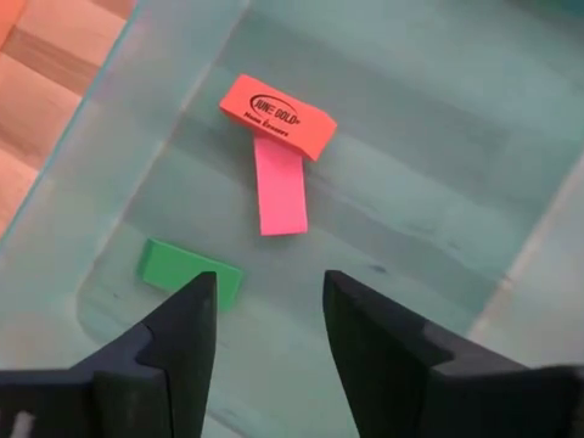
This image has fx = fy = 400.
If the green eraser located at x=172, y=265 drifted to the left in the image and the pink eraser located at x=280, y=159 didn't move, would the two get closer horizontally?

No

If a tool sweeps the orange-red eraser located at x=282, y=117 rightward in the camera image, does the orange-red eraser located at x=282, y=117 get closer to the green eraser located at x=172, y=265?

No

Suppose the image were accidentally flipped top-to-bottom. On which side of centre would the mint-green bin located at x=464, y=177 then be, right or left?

Right

